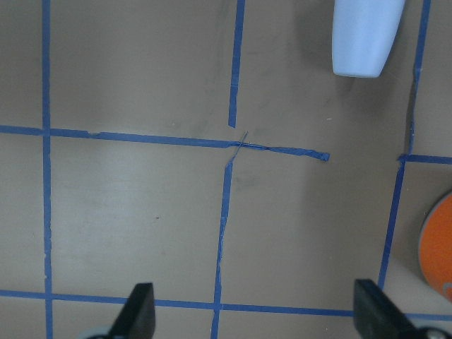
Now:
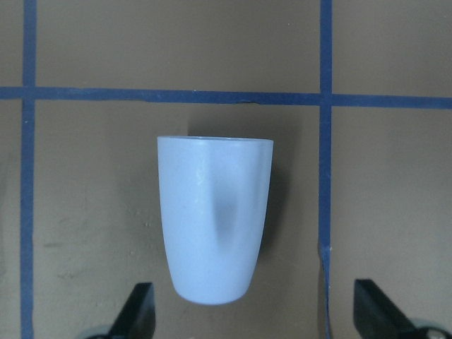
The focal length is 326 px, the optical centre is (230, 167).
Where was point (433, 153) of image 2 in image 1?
out of view
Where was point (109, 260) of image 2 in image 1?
[285, 66]
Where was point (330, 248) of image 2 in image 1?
[421, 69]
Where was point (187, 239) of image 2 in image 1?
[357, 34]
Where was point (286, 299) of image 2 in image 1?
[389, 99]
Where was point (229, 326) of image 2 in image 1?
[352, 114]
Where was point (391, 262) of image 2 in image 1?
out of view
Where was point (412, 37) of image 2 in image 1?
out of view
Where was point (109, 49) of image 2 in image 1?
out of view
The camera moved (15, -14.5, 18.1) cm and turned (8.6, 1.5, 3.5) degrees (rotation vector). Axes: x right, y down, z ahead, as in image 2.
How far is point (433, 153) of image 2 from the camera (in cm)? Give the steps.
In image 1: out of view, so can't triangulate
Estimated depth ≈ 27.1 cm
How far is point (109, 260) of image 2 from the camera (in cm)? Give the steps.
In image 1: (285, 66)
Lens distortion: small
With the camera's turn undone = (285, 66) rotated by (-8.6, -1.5, -3.5) degrees = (270, 115)
Disparity in x = 270 − 109 = 161 px
Pixels from centre = 270 − 230 = 40 px
Depth = (focal length × move right − pixels from centre × move ahead) ÷ disparity = (326 × 15 − 40 × 18.1) ÷ 161 = (4890 − 724) ÷ 161 = 4166 ÷ 161 = 25.9 cm
